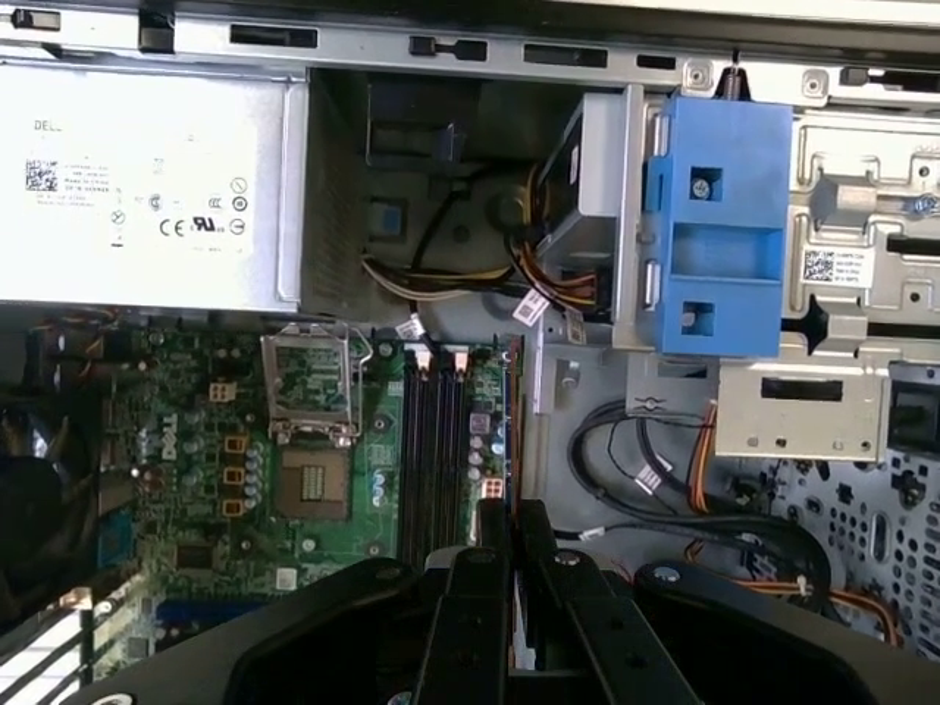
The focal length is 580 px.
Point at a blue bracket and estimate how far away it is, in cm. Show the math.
Pixel: (716, 204)
Edges: (708, 354), (722, 100)
Span in pixels = sqrt((722 - 708)**2 + (354 - 100)**2) = 254 px
Actual span ~ 8.1 cm
Depth = focal length * actual span / span in pixels = 580 * 8.1 / 254 = 18.5 cm
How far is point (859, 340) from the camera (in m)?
0.194
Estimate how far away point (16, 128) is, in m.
0.188
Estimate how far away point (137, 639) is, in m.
0.340
